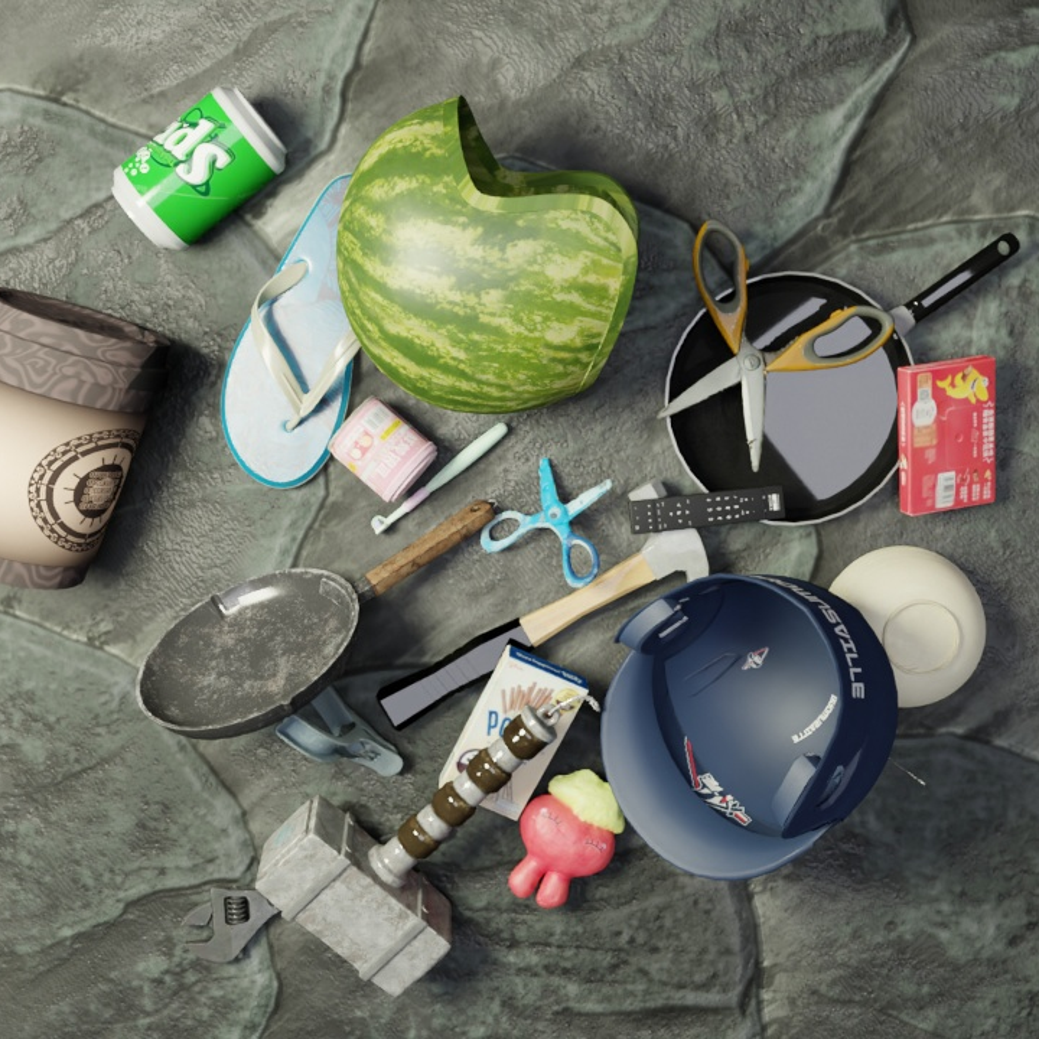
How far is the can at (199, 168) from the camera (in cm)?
116.0
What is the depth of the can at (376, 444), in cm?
118.5
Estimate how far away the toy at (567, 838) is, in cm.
121.6
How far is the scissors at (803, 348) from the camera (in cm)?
116.9
